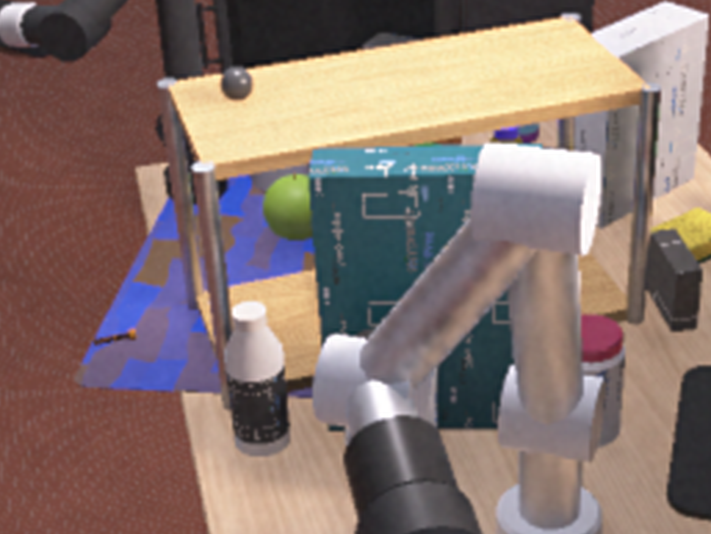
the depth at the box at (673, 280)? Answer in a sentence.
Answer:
The picture puts the box at (673, 280) at a depth of 1.42 m.
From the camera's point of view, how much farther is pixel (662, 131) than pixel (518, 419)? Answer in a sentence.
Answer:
Along the depth axis, pixel (662, 131) lies beyond pixel (518, 419) by 0.54 m.
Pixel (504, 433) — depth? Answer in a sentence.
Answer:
From where the picture was taken, pixel (504, 433) is about 1.11 m away.
